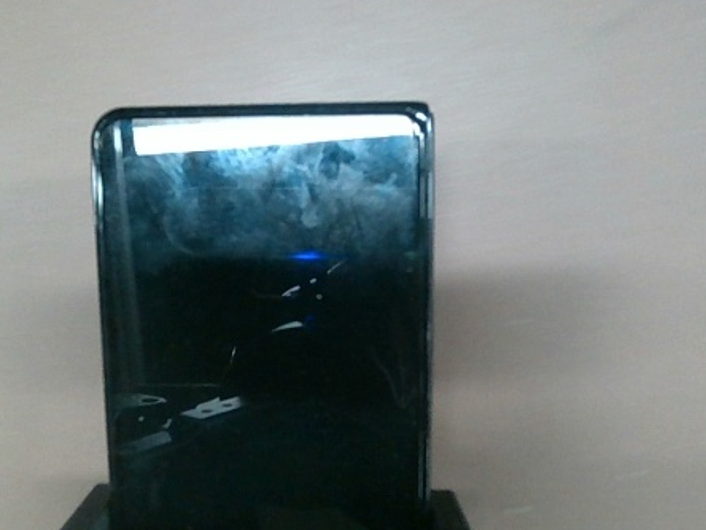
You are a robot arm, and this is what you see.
Along the camera's viewing axis, the phone at (264, 365) is 13 centimeters out.
The straight-line distance between the spot at (45, 166) and the phone at (264, 365) is 10 centimeters.
The spot at (259, 370) is at a depth of 13 centimeters.
Of the spot at (162, 451) and the spot at (609, 210), the camera is closer to the spot at (162, 451).
The spot at (259, 370) and the spot at (697, 414) are 12 centimeters apart.
In camera coordinates, the spot at (45, 166) has a depth of 17 centimeters.
The z-distance from the camera to the spot at (466, 475) is 18 centimeters.
